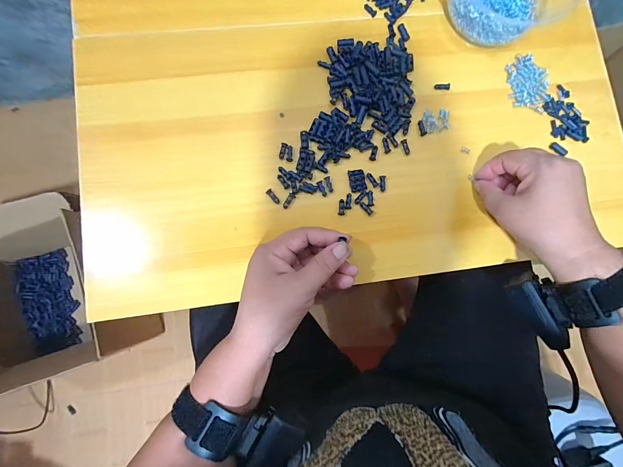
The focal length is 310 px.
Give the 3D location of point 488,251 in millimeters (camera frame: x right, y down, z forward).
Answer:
(190, 19, 318)

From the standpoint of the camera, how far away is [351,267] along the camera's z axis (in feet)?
0.901

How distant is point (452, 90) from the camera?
34.1 cm

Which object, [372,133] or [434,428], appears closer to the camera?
[434,428]

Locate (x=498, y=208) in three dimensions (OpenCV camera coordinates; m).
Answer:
(0.175, -0.023, 0.278)

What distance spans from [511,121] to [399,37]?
15.9 centimetres

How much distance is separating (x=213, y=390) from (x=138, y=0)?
0.417 meters

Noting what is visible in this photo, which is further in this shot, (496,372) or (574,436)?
(574,436)

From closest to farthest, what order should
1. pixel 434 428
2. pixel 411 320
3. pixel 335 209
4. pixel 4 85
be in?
1. pixel 434 428
2. pixel 335 209
3. pixel 411 320
4. pixel 4 85

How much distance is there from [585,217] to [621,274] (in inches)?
2.04

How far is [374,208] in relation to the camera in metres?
0.319

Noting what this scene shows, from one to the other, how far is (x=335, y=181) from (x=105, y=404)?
85.6cm

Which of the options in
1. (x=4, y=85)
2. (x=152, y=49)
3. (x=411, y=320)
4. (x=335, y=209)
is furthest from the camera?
(x=4, y=85)

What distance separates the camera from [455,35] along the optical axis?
0.357 m

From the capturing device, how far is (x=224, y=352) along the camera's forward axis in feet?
0.806

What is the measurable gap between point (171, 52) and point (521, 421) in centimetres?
59.9

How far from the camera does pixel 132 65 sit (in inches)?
13.79

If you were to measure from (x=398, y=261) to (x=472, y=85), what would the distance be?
8.69 inches

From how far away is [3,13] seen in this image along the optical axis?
0.652 metres

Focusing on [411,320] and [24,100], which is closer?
[411,320]

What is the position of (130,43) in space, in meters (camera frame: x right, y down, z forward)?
(-0.199, -0.210, 0.352)

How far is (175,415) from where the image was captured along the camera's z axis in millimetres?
238

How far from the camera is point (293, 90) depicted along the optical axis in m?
0.338
